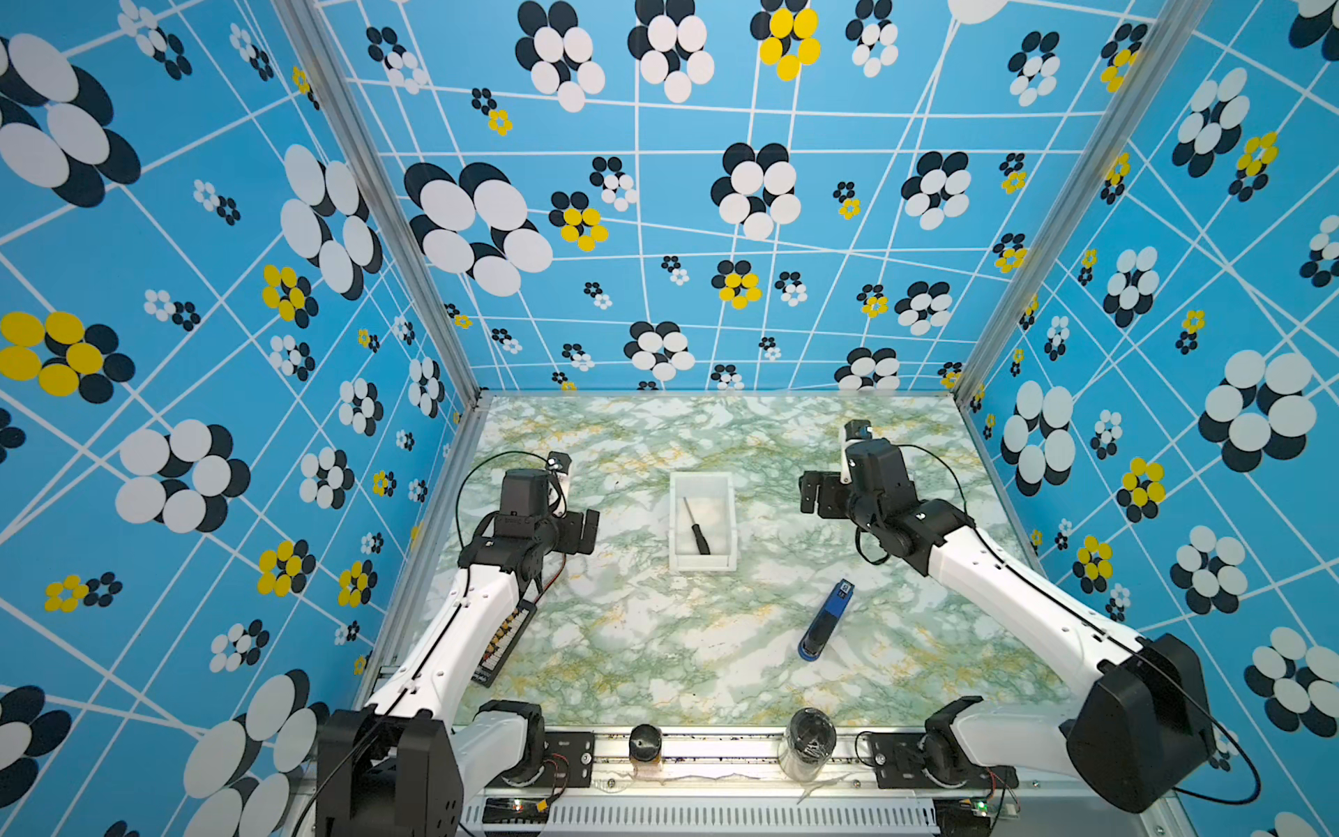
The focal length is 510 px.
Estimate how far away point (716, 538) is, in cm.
98.3
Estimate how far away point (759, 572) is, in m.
0.943
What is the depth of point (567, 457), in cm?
76.9
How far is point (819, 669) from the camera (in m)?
0.836
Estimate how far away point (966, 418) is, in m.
1.240
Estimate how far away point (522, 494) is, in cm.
64.2
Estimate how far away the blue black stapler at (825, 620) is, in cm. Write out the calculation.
Opposite edges: (802, 660), (848, 580)
Real size ~ 15.4 cm
Apparent size = sqrt((848 - 802)**2 + (660 - 580)**2) = 92 px
Distance = focal length * real size / apparent size = 510 * 15.4 / 92 = 85.4 cm
